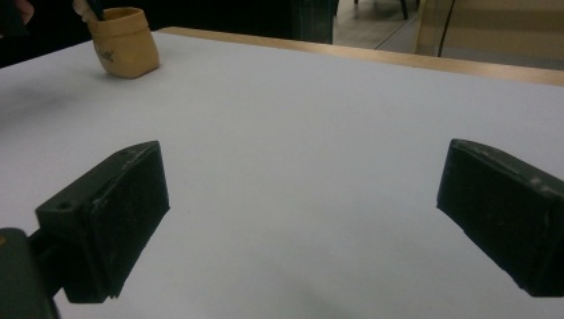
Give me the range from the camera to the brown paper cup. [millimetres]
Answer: Approximately 375 mm
